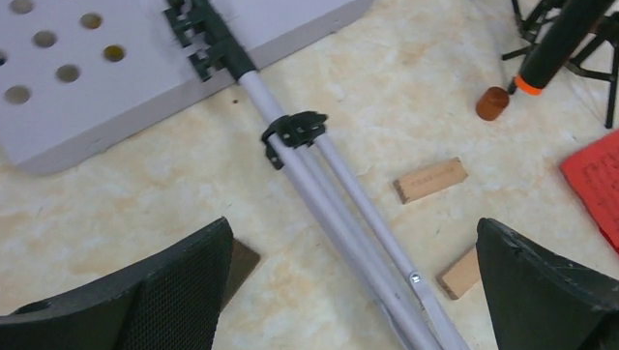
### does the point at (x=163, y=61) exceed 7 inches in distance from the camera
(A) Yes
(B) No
(A) Yes

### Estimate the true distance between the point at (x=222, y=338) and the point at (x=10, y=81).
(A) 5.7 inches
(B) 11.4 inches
(B) 11.4 inches

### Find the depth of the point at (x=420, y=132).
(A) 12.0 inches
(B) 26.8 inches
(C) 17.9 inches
(C) 17.9 inches

